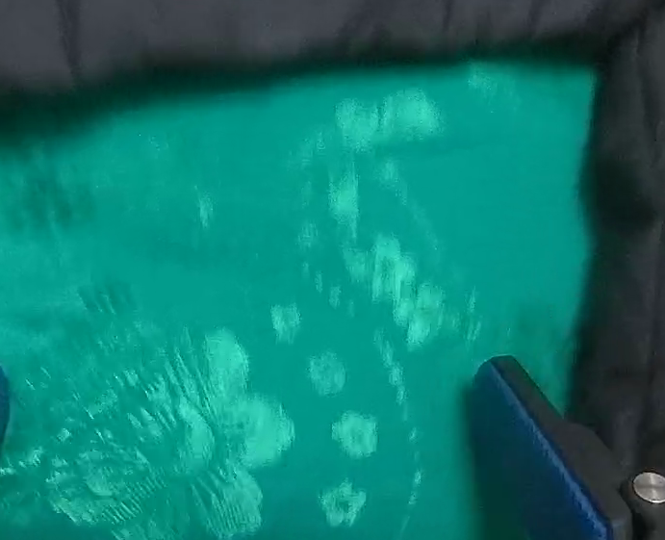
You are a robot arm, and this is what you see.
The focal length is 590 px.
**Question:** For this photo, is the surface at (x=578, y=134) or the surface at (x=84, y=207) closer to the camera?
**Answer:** The surface at (x=84, y=207)

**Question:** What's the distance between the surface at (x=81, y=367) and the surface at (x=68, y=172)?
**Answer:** Approximately 5.4 centimetres

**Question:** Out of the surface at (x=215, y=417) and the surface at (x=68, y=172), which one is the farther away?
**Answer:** The surface at (x=68, y=172)

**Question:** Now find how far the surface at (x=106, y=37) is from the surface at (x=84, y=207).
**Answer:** Approximately 4.7 centimetres

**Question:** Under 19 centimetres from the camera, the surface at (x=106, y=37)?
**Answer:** Yes

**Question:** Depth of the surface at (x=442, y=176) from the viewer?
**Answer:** Approximately 16.1 centimetres

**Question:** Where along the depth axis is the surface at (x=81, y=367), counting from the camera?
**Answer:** Approximately 12.1 centimetres

